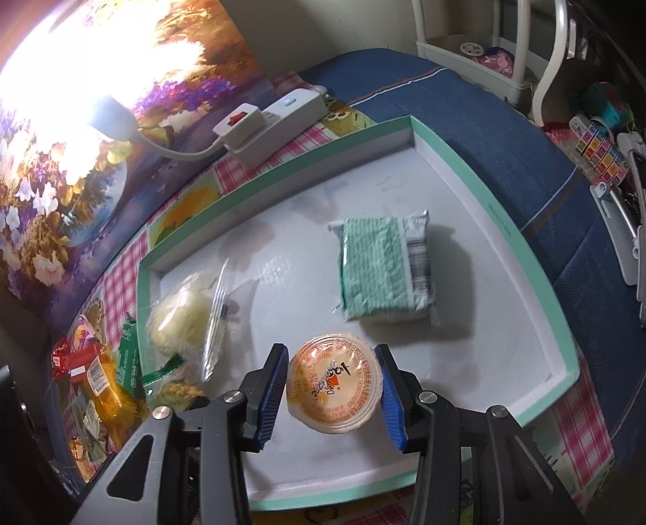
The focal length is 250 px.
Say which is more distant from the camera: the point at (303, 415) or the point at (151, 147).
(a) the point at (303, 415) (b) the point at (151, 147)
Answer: (b)
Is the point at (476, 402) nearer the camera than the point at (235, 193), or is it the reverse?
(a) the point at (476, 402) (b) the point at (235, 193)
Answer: (a)
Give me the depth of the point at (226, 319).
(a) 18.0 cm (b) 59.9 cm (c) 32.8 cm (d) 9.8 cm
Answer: (a)
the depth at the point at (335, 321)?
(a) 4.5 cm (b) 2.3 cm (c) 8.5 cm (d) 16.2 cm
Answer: (d)
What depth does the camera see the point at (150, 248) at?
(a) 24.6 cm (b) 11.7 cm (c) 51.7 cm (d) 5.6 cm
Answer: (a)
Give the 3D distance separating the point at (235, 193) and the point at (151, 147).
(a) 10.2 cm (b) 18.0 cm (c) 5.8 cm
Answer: (a)
